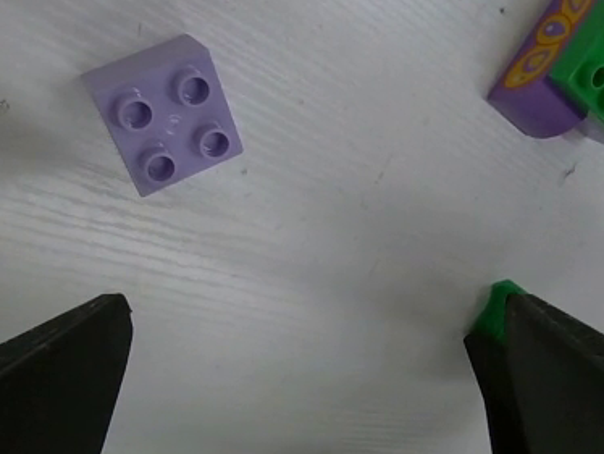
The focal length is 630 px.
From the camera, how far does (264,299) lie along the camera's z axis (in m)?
0.230

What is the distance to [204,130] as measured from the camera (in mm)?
168

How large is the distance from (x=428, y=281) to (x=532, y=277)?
62 mm

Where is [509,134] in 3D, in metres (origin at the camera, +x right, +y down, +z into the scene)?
(0.082, -0.036, 0.246)

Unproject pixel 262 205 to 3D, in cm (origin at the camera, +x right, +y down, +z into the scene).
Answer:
(-1.3, -0.7, 21.2)

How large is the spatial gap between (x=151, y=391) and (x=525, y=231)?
0.171 meters

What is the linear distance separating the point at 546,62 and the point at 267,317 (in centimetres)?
13.5

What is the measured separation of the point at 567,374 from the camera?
0.106m

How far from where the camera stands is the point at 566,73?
0.684 ft

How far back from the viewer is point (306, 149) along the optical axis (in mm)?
210

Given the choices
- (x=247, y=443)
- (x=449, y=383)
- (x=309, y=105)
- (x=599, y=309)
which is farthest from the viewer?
(x=599, y=309)

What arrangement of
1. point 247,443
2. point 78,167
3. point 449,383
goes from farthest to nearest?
point 449,383 > point 247,443 > point 78,167

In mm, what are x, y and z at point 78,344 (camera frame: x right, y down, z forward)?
(-43, 23, 125)

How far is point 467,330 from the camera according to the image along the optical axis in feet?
0.949

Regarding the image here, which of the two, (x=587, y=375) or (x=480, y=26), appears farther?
(x=480, y=26)

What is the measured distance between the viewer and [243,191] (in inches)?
8.15

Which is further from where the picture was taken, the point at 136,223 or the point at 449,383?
the point at 449,383

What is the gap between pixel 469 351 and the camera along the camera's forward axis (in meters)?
0.285

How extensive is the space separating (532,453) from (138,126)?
0.119 m

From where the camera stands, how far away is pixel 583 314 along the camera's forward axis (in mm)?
326

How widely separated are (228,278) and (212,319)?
1.6 centimetres

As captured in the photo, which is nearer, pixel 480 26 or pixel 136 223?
pixel 136 223

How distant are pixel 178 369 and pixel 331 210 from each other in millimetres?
79
